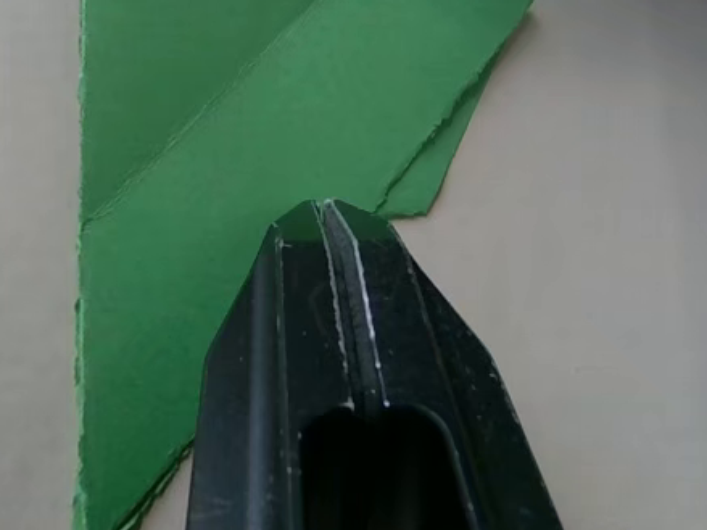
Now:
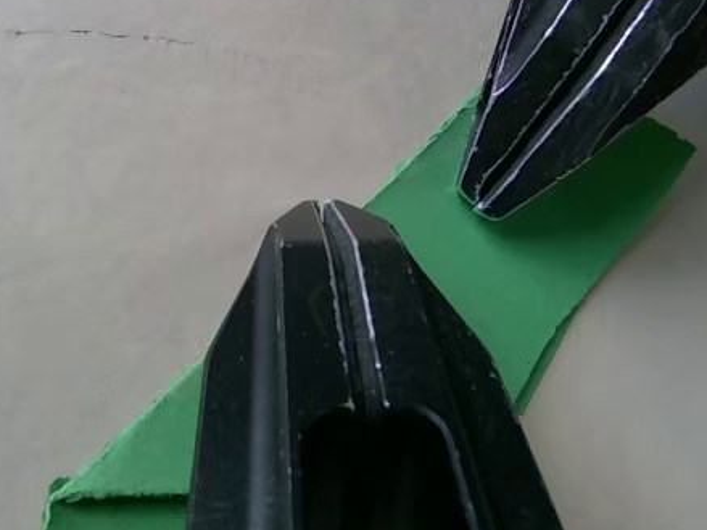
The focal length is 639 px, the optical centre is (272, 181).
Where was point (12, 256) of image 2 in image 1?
[6, 20]
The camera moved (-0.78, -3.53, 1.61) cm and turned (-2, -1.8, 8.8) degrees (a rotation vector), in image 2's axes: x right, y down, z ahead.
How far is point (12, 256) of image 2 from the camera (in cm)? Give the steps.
In image 1: (6, 20)
Lens distortion: small
With the camera's turn undone = (6, 20) rotated by (2, 1.8, -8.8) degrees = (4, 39)
Disparity in y = 39 - 256 = -217 px
Pixels from centre = 39 - 181 = -142 px
Depth = (focal length * move down - pixels from centre * move ahead) / disparity = (639 * (-3.53) - (-142) * 1.61) / (-217) = (-2255.67 - (-228.62)) / (-217) = -2027.05 / (-217) = 9.3 cm
